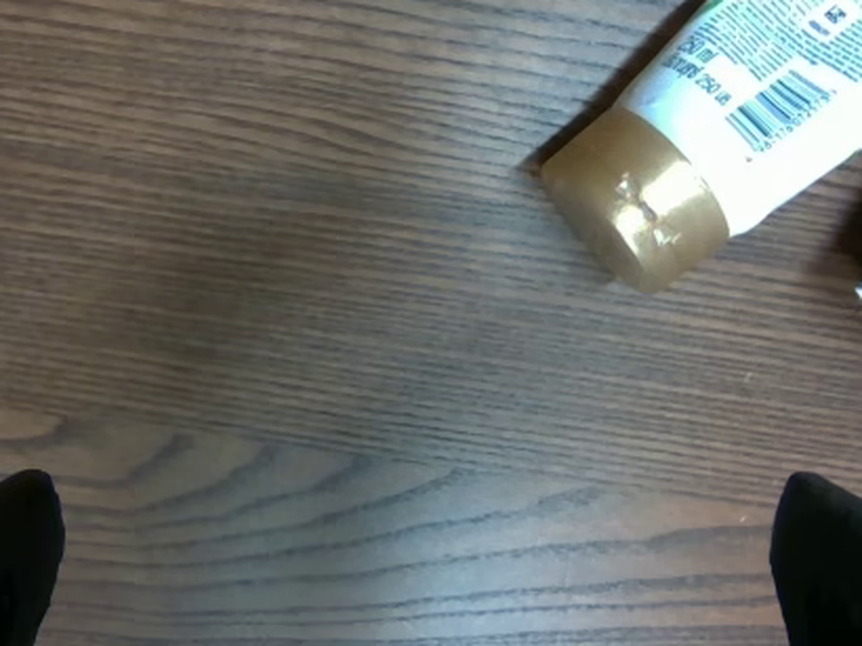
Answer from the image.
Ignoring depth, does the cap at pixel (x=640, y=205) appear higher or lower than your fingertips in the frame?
higher
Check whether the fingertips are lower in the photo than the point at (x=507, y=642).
no
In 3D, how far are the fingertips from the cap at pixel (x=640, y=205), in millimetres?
~107 mm
